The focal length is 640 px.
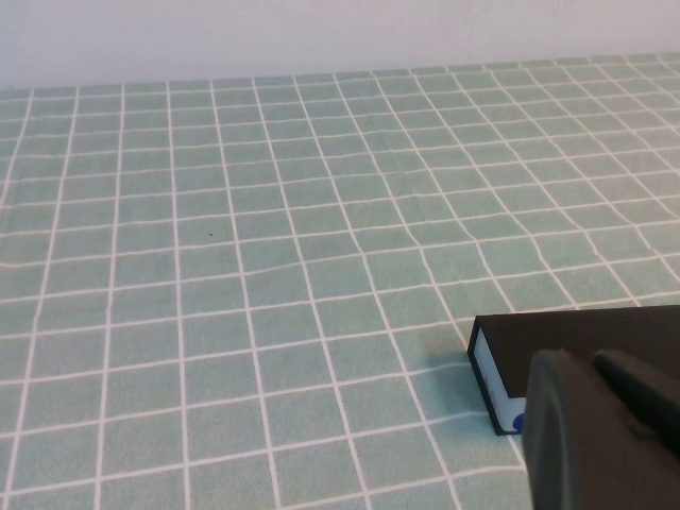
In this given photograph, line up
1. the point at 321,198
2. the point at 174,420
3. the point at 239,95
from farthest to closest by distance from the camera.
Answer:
the point at 239,95 → the point at 321,198 → the point at 174,420

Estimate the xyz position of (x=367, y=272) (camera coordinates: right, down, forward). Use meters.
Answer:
(0.025, 0.006, 0.508)

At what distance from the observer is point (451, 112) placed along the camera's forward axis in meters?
0.721

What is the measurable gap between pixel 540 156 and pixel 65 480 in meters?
0.512

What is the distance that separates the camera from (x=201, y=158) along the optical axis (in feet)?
2.079

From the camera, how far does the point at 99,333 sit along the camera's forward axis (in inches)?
17.80

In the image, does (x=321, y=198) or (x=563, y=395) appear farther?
(x=321, y=198)

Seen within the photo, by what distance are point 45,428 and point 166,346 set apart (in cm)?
9.0

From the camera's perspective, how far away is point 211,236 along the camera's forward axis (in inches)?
21.28

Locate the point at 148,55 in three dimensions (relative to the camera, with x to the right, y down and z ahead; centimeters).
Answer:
(-21.4, -23.8, 73.7)

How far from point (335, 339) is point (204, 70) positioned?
44.6cm

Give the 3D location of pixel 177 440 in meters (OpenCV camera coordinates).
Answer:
(-0.095, 0.105, 0.386)

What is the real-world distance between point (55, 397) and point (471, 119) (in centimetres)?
50.6

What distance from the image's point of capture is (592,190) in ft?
1.981

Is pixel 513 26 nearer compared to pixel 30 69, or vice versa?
pixel 30 69

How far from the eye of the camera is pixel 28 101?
71.7 cm

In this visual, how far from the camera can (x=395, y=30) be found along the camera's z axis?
0.772 m

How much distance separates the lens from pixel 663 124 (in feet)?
2.315

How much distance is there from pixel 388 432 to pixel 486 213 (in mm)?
256

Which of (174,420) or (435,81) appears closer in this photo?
(174,420)

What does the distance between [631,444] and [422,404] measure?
339 millimetres

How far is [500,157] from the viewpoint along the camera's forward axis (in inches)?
25.46

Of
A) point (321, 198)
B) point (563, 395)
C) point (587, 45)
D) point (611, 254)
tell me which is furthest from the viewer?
point (587, 45)
